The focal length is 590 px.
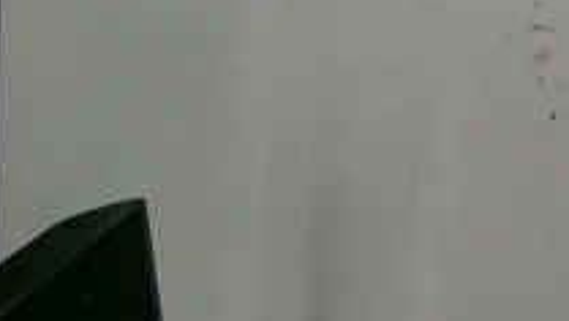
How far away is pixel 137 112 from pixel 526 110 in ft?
0.437

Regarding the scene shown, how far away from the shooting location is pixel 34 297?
0.070m

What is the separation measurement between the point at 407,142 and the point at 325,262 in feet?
0.162

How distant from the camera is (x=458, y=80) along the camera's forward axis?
7.96 inches

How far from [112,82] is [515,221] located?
0.144 m

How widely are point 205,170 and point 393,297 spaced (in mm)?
76

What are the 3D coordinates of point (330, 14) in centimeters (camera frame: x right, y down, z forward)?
(1.7, -5.0, 20.7)

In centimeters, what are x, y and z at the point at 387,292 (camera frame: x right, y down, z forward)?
(3.5, 4.5, 19.5)

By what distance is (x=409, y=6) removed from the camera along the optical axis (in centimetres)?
20.6

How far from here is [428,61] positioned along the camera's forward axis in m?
0.203

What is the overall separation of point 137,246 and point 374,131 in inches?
4.87

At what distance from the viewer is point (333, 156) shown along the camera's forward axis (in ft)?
0.662

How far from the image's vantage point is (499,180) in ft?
0.647

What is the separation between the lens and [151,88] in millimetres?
208

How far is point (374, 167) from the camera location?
0.658ft

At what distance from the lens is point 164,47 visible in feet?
0.688

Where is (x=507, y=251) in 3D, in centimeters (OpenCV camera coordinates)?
(7.7, 3.2, 19.4)

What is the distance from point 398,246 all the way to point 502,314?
0.043 metres
